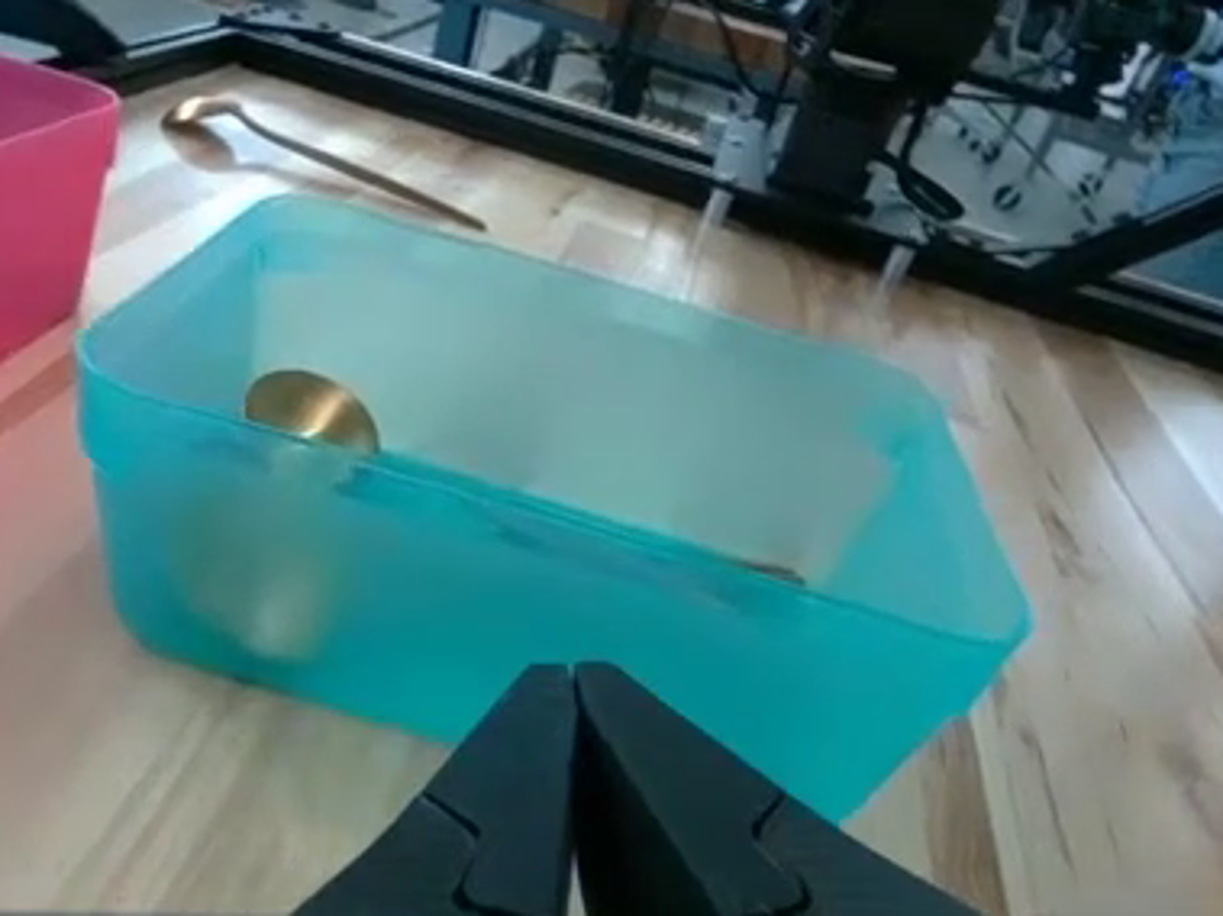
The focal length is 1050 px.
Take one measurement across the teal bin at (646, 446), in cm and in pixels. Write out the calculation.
True size: about 17.0 cm
Opposite edges: (83, 383), (1011, 648)
Size in the image = sqrt((1011 - 83)^2 + (648 - 383)^2) = 965 px
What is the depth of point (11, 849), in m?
0.18
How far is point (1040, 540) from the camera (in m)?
0.37
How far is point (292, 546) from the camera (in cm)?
19.7
